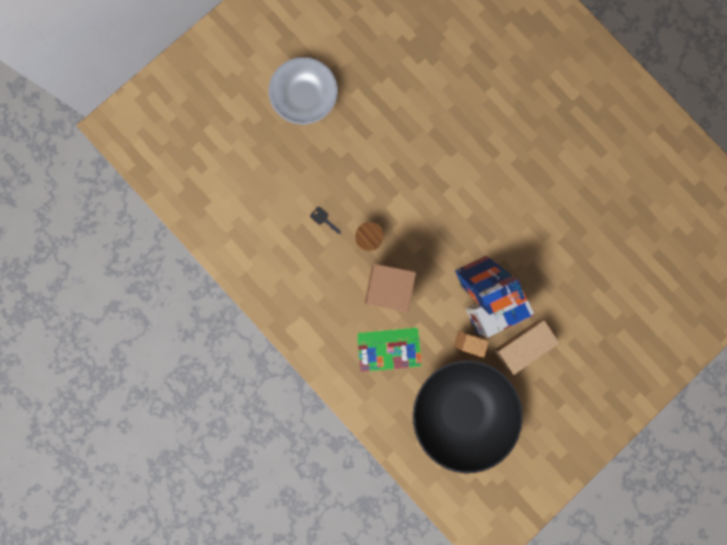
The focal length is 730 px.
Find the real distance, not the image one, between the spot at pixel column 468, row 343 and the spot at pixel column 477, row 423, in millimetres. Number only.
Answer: 139
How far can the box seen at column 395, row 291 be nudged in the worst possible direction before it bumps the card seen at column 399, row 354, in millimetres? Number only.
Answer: 25
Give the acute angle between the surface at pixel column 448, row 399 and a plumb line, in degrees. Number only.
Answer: 88
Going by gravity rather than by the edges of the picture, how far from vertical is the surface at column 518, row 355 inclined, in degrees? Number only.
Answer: 90
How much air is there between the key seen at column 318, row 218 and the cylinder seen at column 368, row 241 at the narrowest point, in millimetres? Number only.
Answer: 20
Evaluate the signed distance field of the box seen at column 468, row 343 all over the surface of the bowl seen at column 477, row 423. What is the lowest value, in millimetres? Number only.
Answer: 9
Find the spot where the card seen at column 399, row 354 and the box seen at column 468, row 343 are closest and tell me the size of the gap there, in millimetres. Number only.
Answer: 47
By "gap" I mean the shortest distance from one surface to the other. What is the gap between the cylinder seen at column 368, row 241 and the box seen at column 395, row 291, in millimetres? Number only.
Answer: 22
